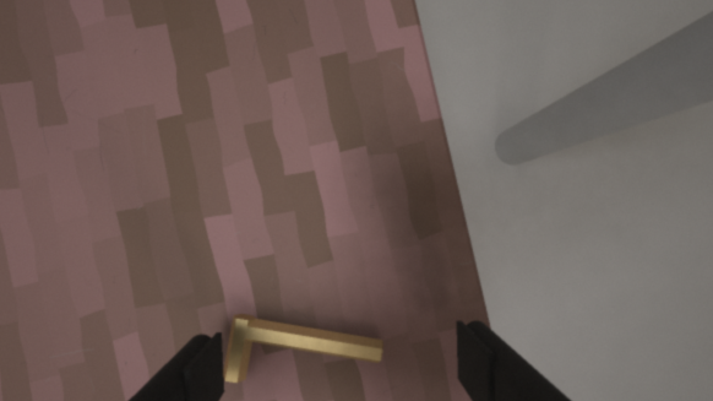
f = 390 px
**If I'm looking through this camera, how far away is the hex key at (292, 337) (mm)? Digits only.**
155

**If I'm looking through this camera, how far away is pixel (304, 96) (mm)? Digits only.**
168

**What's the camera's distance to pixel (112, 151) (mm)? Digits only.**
165

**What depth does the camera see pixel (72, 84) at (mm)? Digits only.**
166

